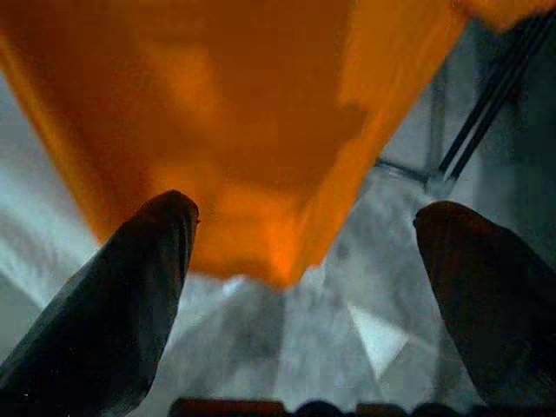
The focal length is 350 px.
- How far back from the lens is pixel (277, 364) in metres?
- 0.632 m
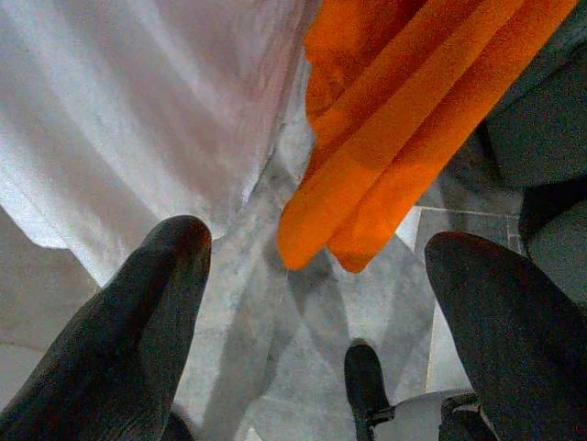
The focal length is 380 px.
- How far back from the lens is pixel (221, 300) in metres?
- 0.642 m
